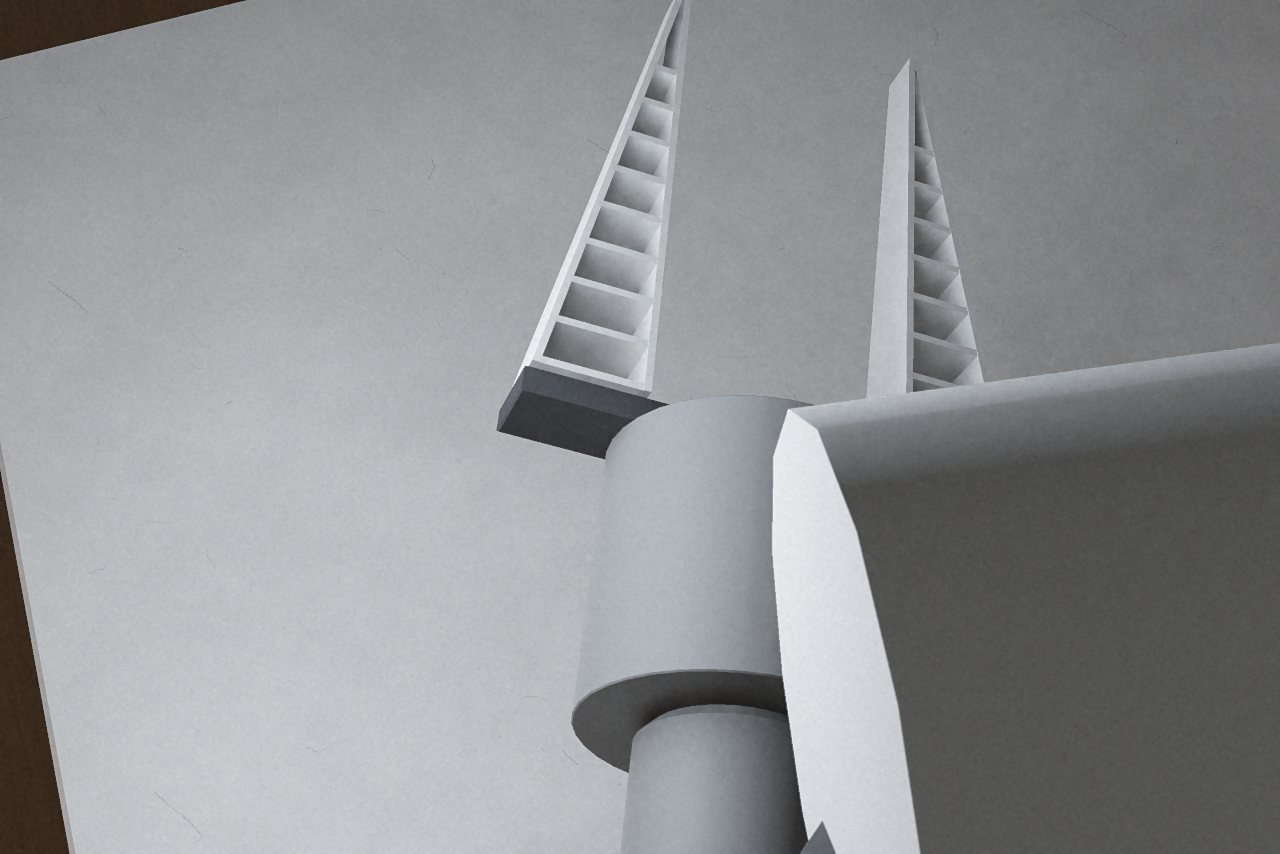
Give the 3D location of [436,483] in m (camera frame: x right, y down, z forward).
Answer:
(-0.064, 0.018, 0.598)

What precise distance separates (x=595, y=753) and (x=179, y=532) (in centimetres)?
24.2

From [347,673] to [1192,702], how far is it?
0.401m

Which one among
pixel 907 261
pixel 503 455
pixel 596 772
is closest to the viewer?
pixel 907 261

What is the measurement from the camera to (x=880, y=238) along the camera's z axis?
0.461 m

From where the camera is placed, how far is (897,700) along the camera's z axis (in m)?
0.192

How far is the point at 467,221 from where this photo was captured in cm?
65.3

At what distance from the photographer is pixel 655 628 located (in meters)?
0.359

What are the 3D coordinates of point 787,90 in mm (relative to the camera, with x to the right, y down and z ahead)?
(53, -122, 682)

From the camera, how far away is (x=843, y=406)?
23.5cm

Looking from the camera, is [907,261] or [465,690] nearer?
[907,261]

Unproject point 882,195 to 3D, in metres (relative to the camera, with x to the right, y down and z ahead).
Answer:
(0.060, -0.057, 0.468)

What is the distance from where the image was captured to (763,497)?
36.8cm

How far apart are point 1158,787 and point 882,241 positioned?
0.917ft

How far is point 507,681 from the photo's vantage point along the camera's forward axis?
0.563m

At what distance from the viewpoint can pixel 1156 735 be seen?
19.3cm

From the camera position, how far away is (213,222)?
65.4 centimetres

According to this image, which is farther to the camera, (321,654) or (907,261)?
(321,654)

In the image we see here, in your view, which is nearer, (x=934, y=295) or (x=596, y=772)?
(x=934, y=295)

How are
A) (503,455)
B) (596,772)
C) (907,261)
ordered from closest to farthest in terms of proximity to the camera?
(907,261) < (596,772) < (503,455)

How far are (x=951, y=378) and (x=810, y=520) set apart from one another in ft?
0.706

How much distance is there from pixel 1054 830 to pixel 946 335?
0.864 feet

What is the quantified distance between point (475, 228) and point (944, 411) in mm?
445
